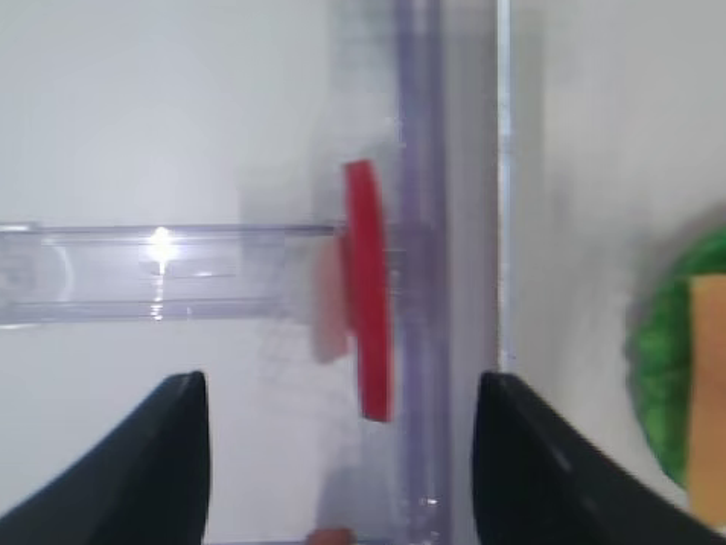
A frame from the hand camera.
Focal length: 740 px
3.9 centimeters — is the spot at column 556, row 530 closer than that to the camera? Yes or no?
no
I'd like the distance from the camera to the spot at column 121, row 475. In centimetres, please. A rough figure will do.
9 centimeters
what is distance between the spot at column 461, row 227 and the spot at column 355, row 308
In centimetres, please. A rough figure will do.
7 centimeters
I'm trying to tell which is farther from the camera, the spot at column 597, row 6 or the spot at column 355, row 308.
the spot at column 597, row 6
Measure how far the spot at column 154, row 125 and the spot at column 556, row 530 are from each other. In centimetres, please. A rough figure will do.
22 centimeters
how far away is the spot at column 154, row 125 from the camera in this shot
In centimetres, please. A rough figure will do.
26 centimeters
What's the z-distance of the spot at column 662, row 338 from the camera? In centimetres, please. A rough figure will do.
27 centimeters
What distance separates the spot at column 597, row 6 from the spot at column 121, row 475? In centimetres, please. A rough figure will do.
24 centimeters
